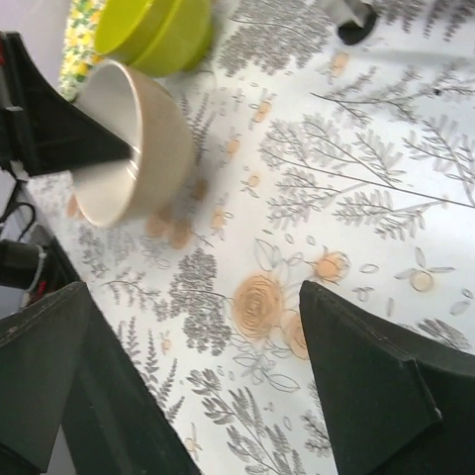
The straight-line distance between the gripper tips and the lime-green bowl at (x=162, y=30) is 262 millimeters.
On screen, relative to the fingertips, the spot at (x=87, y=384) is lower.
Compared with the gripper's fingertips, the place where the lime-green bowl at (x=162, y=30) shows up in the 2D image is higher.
